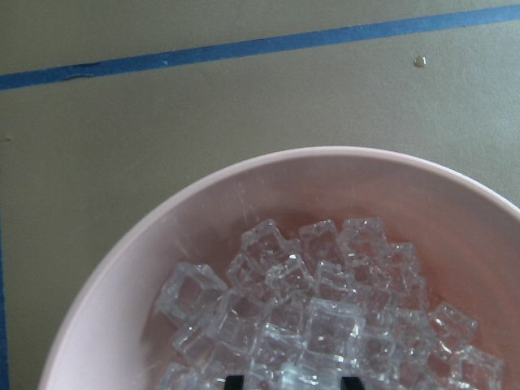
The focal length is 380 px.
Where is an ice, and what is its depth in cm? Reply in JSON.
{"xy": [192, 292], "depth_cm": 18.2}
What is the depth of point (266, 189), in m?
0.154
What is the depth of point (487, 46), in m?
0.246
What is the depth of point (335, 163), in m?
0.139
